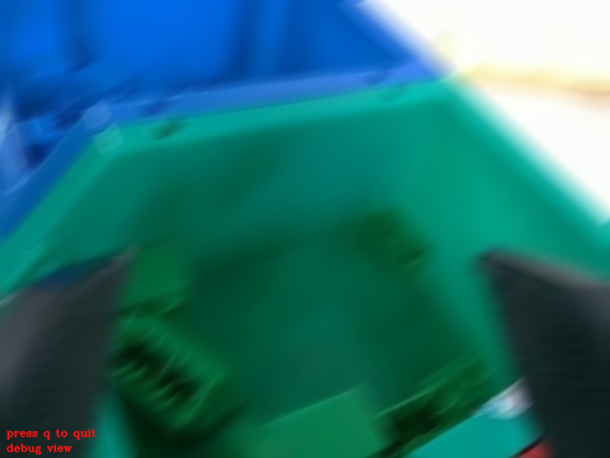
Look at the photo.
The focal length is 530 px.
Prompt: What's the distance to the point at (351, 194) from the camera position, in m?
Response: ~0.219 m

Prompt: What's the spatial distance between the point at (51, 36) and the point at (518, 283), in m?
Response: ~0.220 m

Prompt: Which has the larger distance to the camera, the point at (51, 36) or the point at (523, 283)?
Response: the point at (51, 36)

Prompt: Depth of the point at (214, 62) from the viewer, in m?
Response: ~0.276 m

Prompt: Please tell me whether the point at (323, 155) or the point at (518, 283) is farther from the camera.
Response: the point at (323, 155)

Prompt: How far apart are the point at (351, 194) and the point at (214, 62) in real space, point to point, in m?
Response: ~0.115 m

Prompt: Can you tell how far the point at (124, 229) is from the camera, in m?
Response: ~0.163 m

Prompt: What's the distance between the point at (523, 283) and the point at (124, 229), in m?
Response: ~0.119 m

